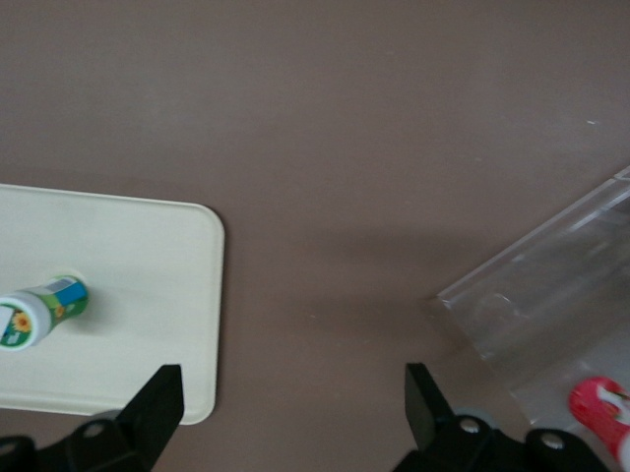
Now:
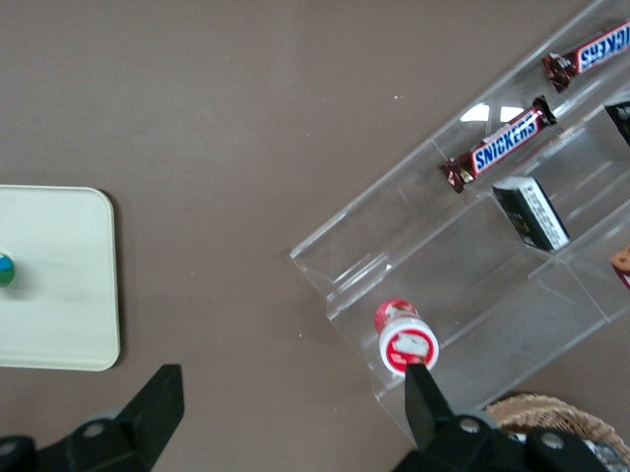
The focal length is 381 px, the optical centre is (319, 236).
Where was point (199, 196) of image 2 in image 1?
[334, 222]
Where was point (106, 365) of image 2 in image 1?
[197, 417]
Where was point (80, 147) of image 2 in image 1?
[186, 151]
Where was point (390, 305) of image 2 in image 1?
[601, 386]
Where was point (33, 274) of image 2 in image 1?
[111, 304]
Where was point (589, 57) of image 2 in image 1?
out of view
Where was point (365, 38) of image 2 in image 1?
[564, 46]
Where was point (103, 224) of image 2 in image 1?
[208, 249]
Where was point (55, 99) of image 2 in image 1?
[159, 87]
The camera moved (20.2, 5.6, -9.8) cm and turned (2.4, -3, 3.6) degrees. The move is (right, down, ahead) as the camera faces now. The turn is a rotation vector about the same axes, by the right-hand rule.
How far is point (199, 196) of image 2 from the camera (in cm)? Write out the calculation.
Match in image 1: (334, 222)
Lens distortion: small
Without the rotation = (334, 222) rotated by (-2.4, 3, -3.6) degrees = (354, 236)
Shift in x = 354 - 199 = 155 px
Pixels from centre = 354 - 319 = 35 px
Depth = (focal length * move right - pixels from centre * move ahead) / shift = (381 * 20.2 - 35 * (-9.8)) / 155 = (7696.2 - (-343)) / 155 = 8039.2 / 155 = 51.9 cm
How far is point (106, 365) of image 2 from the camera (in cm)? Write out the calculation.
Match in image 1: (197, 417)
Lens distortion: small
Without the rotation = (197, 417) rotated by (-2.4, 3, -3.6) degrees = (228, 441)
Shift in x = 228 - 106 = 122 px
Pixels from centre = 228 - 319 = -91 px
Depth = (focal length * move right - pixels from centre * move ahead) / shift = (381 * 20.2 - (-91) * (-9.8)) / 122 = (7696.2 - 891.8) / 122 = 6804.4 / 122 = 55.8 cm
